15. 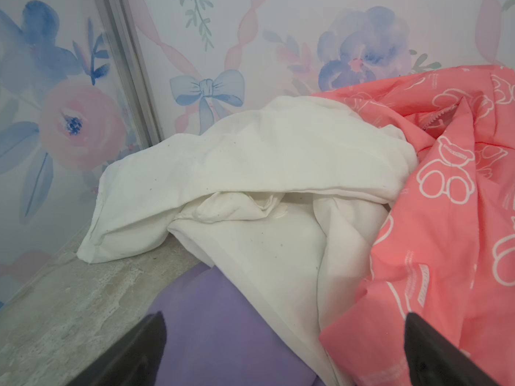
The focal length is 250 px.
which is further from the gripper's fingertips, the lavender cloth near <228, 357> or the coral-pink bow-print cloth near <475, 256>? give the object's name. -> The coral-pink bow-print cloth.
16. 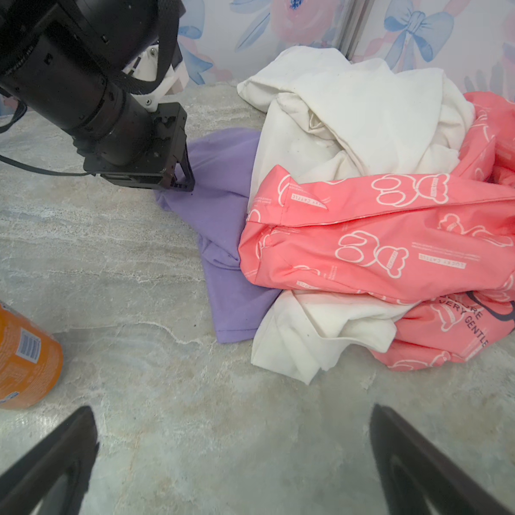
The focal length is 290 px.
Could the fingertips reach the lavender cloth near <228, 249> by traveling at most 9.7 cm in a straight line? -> No.
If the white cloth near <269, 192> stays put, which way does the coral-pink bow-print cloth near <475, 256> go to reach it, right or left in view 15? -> Left.
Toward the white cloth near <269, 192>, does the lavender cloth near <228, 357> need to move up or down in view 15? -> Up.
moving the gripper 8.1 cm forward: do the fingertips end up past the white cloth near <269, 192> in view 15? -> No.
